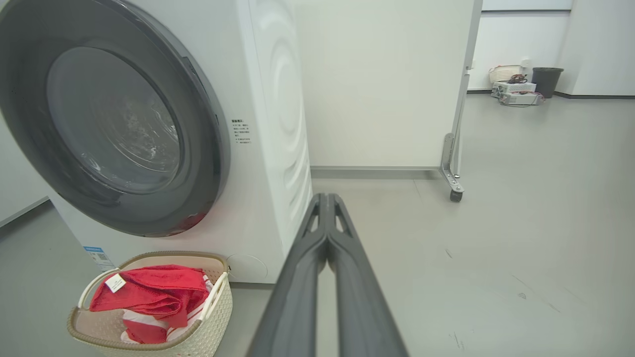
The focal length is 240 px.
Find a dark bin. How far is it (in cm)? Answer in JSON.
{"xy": [546, 81], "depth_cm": 228.3}
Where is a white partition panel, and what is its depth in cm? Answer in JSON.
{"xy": [387, 85], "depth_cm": 92.3}
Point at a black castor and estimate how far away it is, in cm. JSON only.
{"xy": [455, 195], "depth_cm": 93.2}
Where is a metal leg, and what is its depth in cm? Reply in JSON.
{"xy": [448, 158], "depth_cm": 101.6}
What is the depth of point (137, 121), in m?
0.50
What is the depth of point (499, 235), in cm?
76.8
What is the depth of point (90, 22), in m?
0.34
